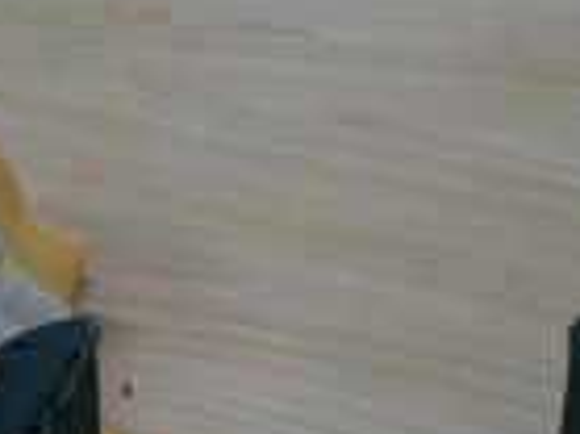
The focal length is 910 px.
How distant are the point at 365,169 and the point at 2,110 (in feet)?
0.520

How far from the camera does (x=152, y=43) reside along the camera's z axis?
395 millimetres

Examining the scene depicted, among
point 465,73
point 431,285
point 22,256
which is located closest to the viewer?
point 22,256

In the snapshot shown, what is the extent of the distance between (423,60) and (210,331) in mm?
151

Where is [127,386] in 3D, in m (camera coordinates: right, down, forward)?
(-0.045, 0.047, 0.246)

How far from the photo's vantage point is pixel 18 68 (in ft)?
1.297

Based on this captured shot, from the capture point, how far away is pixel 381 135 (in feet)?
1.048

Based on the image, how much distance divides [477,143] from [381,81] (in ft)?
0.177

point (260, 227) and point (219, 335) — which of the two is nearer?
point (219, 335)

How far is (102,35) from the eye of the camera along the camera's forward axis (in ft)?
1.339

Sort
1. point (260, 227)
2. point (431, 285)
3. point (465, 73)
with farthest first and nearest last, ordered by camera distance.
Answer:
point (465, 73), point (260, 227), point (431, 285)

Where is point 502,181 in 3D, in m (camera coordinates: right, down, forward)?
(0.067, -0.010, 0.292)

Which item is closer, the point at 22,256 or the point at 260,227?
the point at 22,256

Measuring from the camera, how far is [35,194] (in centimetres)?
32.3

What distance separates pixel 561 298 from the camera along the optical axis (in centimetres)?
25.0

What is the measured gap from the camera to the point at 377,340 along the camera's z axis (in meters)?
0.247

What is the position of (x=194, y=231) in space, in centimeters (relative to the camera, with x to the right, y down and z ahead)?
(-3.1, 0.5, 29.4)

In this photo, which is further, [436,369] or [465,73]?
[465,73]

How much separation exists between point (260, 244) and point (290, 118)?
0.067 meters

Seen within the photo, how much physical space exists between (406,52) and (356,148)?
62 millimetres

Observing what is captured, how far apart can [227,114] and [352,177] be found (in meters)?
0.065

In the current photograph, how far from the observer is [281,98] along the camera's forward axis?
347 mm

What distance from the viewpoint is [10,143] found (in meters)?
0.350
